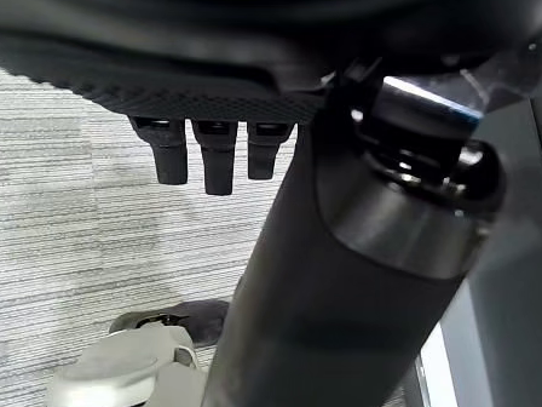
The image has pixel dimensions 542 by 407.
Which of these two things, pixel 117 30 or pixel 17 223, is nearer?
pixel 117 30

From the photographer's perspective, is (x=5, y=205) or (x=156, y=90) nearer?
(x=156, y=90)

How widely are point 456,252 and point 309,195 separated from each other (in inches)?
1.19

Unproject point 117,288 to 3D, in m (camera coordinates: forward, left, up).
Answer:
(0.598, 0.249, -0.138)

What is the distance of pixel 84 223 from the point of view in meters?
0.590

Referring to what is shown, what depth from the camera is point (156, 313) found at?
59.3 centimetres

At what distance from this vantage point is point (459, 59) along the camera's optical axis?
0.212 ft

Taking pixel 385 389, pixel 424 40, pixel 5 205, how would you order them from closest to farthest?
pixel 424 40, pixel 385 389, pixel 5 205

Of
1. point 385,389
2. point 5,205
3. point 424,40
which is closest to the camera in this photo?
point 424,40

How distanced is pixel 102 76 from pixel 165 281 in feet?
1.933

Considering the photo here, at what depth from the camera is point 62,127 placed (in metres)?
0.590

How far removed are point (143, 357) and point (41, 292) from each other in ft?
1.281

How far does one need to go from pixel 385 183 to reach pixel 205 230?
59.0 centimetres

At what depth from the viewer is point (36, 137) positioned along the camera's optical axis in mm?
579

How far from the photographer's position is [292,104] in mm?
77

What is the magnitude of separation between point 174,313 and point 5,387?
0.263 meters

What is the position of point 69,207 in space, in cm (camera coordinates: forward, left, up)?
(58.5, 32.5, -0.6)

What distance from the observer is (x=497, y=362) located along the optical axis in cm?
61.2

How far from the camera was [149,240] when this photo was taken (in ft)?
2.022

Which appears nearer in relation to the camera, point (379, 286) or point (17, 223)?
point (379, 286)

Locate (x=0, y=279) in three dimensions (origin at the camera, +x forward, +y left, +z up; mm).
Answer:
(552, 410, -114)

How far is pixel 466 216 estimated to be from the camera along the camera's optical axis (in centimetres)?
6.6

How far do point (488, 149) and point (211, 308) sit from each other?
0.571 metres
